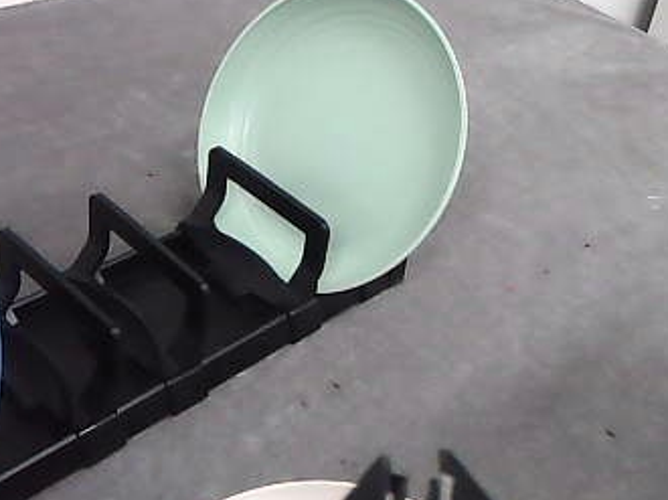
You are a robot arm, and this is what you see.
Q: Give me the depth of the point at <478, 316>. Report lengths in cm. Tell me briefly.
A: Around 61.3 centimetres.
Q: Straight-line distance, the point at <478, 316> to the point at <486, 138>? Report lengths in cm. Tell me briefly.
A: Just about 23.3 centimetres.
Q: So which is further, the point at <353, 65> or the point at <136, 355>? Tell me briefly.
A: The point at <353, 65>, it's more distant.
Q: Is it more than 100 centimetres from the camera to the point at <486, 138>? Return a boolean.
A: False
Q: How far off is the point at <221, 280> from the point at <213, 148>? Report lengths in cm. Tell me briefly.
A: roughly 8.4 centimetres
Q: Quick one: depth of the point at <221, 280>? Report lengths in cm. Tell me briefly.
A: 59.2 centimetres from the camera.
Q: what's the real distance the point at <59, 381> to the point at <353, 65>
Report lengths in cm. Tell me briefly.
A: It's about 26.9 centimetres.
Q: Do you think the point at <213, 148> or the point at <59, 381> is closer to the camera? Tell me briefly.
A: The point at <59, 381>, I think.
